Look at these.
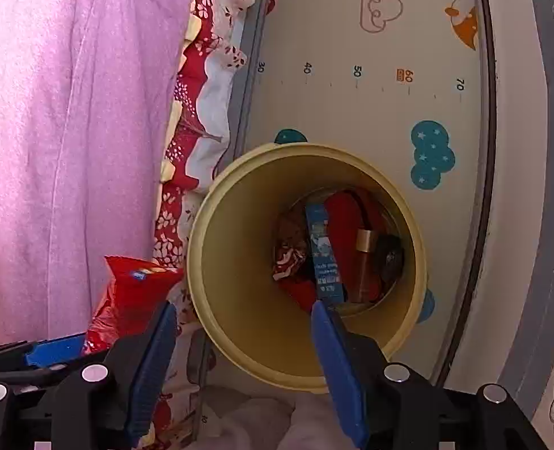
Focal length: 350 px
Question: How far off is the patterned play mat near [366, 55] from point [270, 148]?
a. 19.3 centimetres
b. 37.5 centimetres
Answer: b.

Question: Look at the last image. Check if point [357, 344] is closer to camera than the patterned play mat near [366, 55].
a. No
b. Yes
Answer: b.

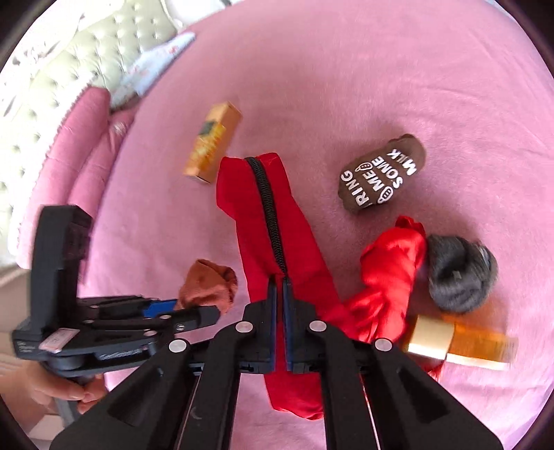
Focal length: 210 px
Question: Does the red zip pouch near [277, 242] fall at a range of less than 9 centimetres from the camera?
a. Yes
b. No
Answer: b.

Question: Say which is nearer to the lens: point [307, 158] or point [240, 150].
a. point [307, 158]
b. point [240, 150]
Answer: a.

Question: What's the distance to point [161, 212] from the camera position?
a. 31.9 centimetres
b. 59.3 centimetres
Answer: a.

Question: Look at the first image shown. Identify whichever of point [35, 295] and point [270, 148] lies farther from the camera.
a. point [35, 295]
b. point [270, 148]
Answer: b.

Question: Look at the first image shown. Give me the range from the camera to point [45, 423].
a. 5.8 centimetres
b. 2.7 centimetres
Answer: a.

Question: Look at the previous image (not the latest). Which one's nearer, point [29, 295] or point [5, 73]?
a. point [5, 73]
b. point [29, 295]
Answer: a.

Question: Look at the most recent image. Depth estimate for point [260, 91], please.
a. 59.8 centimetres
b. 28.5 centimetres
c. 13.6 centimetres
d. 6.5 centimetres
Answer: b.

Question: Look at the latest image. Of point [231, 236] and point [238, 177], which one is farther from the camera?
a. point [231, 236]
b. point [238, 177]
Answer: a.

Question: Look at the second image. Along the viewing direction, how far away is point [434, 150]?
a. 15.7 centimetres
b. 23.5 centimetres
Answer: a.

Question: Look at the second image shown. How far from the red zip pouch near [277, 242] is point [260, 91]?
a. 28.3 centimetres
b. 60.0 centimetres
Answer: a.

